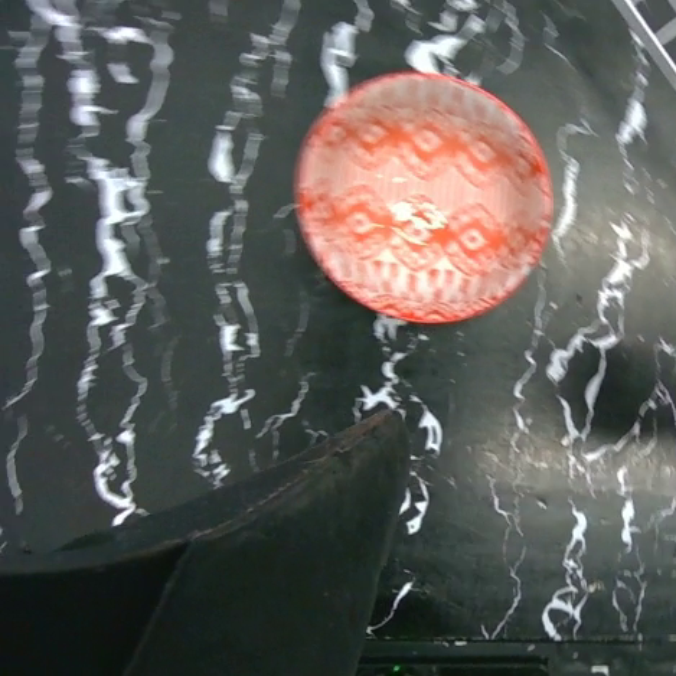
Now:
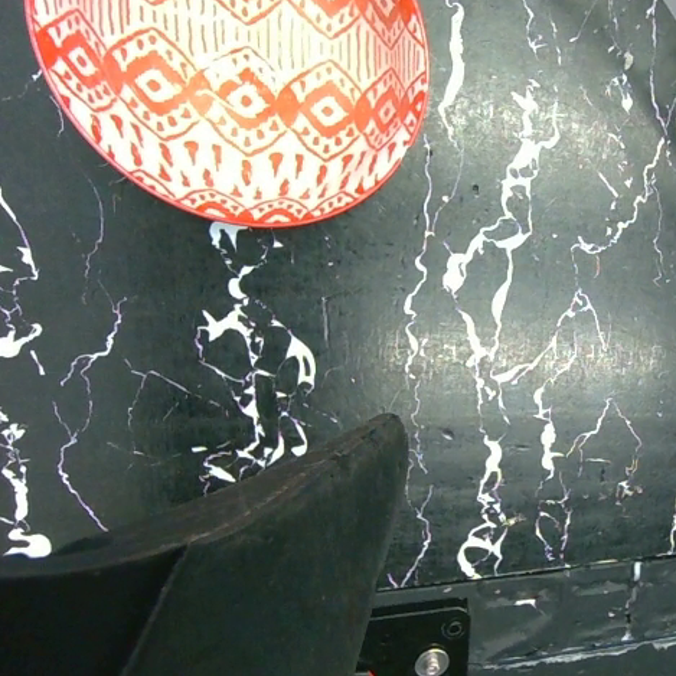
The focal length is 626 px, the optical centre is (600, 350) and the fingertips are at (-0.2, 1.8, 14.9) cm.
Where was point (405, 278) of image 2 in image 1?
[518, 368]
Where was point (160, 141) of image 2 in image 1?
[358, 261]
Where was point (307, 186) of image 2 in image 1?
[454, 294]
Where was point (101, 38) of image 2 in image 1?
[334, 194]
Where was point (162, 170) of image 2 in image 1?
[359, 280]
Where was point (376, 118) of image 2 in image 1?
[508, 245]
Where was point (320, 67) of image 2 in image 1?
[471, 208]
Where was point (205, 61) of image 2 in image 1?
[394, 205]
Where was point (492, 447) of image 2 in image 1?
[578, 517]
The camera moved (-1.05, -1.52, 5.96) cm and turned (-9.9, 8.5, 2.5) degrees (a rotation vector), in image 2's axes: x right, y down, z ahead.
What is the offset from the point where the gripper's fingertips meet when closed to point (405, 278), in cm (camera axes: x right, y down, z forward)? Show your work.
Match in image 1: (518, 368)
Lens distortion: small
With the camera's turn undone = (518, 368) rotated by (9.9, -8.5, -2.5) degrees = (418, 264)
Parallax in y = 264 − 278 = -14 px
Pixels from centre = 264 − 350 = -86 px
Depth = (focal length × move down − pixels from centre × move ahead) / parallax = (626 × (-1.52) − (-86) × 5.96) / (-14) = (-951.52 − (-512.56)) / (-14) = -438.96 / (-14) = 31.4 cm
Right of the camera = (x − centre x) × depth / focal length = (405 − 600) × 31.4 / 626 = -9.8 cm
Down from the camera = (y − centre y) × depth / focal length = (278 − 350) × 31.4 / 626 = -3.6 cm
Offset = (right, down, depth) − fingertips = (-9.8, -3.6, 31.4) − (-0.2, 1.8, 14.9) = (-9.6, -5.4, 16.5) cm
Is that point where the fingertips would close? no
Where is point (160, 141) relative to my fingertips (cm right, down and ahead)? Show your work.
Match in image 1: (358, 261)
Lens distortion: too large to triangulate
Estimated depth ≈ 22.4 cm
Right of the camera ≈ -16.0 cm
Down from the camera ≈ -7.6 cm
Offset = (right, down, depth) − fingertips = (-16.0, -7.6, 22.4) − (-0.2, 1.8, 14.9) = (-15.8, -9.4, 7.5) cm
Is that point where the fingertips would close? no
